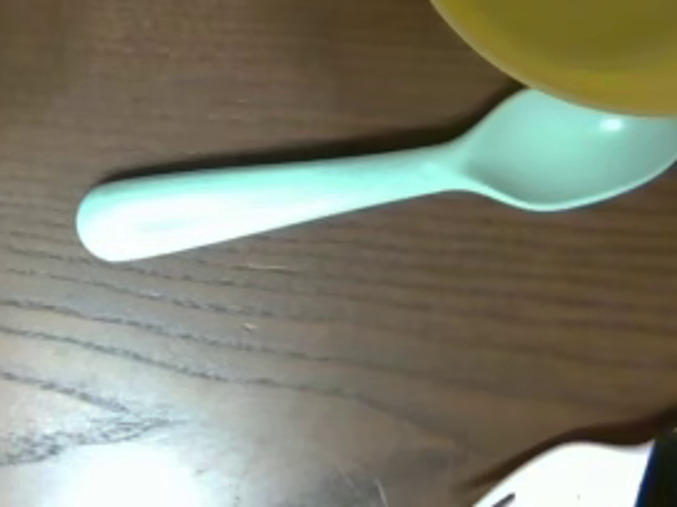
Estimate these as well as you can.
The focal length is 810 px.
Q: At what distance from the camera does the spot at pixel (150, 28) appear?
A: 21.4 cm
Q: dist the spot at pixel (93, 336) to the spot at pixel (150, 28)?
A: 9.0 cm
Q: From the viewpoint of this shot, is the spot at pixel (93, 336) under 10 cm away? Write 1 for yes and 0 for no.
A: 0
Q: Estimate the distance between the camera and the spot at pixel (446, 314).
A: 23.1 cm
